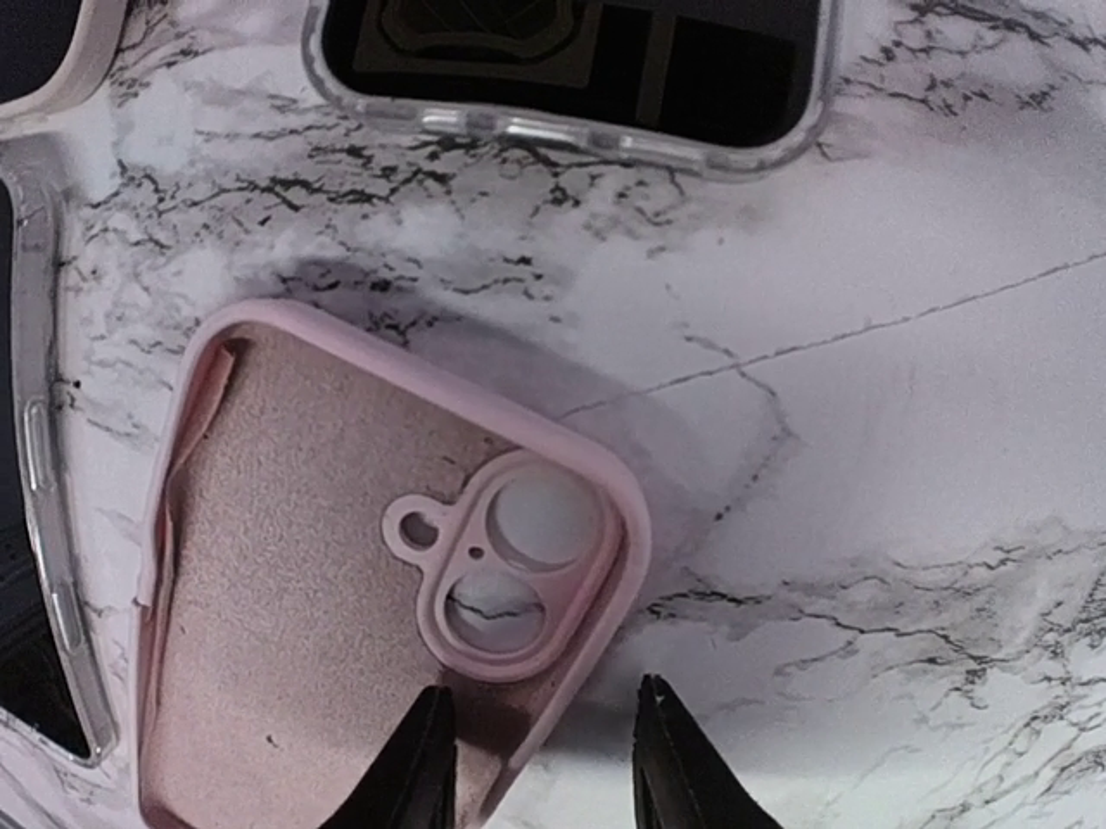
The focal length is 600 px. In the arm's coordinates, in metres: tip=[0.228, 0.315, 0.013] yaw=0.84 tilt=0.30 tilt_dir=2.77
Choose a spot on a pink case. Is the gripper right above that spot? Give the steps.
Pink case: pixel (294, 629)
Spot straight below the gripper: (546, 708)
Offset right in the image: about -0.046 m
Offset up in the image: about 0.012 m
Image right, in the arm's axes = (cos(yaw), sin(yaw)) = (cos(0.84), sin(0.84)) = (0.667, 0.745)
Image up, in the arm's axes = (-sin(yaw), cos(yaw)) = (-0.745, 0.667)
Move = offset right * image right + offset up * image up = -0.046 * (0.667, 0.745) + 0.012 * (-0.745, 0.667) = (-0.040, -0.026) m
Target = tip + move = (0.228, 0.315) + (-0.040, -0.026) = (0.188, 0.289) m
Length of the move = sqrt((-0.040)^2 + (-0.026)^2) = 0.048 m
Lined up (within 0.02 m)? 0.048 >= 0.02, so no
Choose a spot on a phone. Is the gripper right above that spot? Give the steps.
Phone: pixel (52, 691)
Spot straight below the gripper: (546, 708)
Offset right in the image: about -0.126 m
Offset up in the image: about -0.019 m (measured parallel to the ground, though from here the point appears above the landing spot)
Image right, in the arm's axes = (cos(yaw), sin(yaw)) = (cos(0.84), sin(0.84)) = (0.667, 0.745)
Image up, in the arm's axes = (-sin(yaw), cos(yaw)) = (-0.745, 0.667)
Move = offset right * image right + offset up * image up = -0.126 * (0.667, 0.745) + (-0.019) * (-0.745, 0.667) = (-0.070, -0.107) m
Target = tip + move = (0.228, 0.315) + (-0.070, -0.107) = (0.158, 0.208) m
Length of the move = sqrt((-0.070)^2 + (-0.107)^2) = 0.128 m
Lined up (within 0.02 m)? 0.128 >= 0.02, so no
